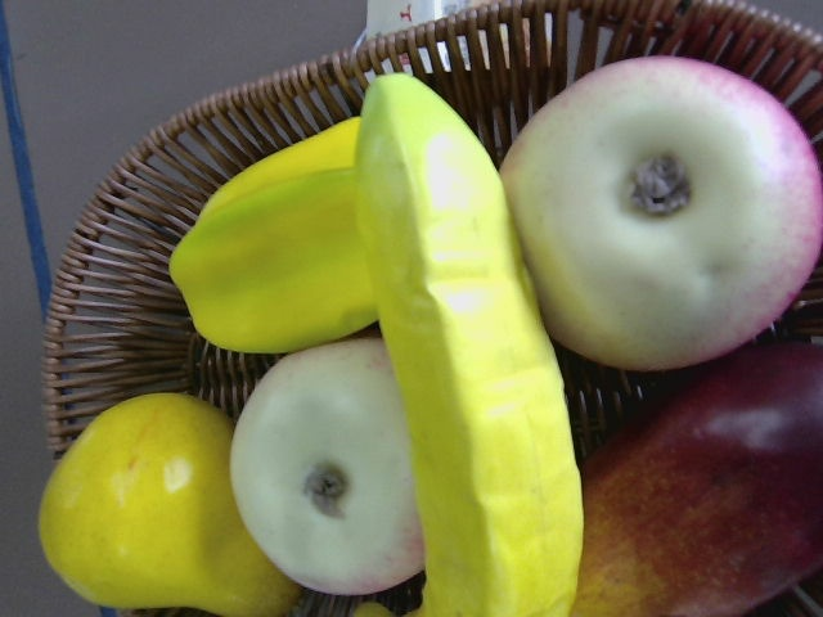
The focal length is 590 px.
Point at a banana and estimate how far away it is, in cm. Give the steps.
Position in the image: (470, 347)
Edge pixels: (393, 358), (545, 335)
Span in the image = √((545 − 393)² + (358 − 335)²) = 154 px
Physical span ≈ 3.6 cm
Depth = focal length × physical span ÷ span in the image = 590 × 3.6 ÷ 154 = 13.8 cm
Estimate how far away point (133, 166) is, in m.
0.217
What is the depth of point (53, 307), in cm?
23.3
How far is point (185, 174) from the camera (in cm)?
22.2
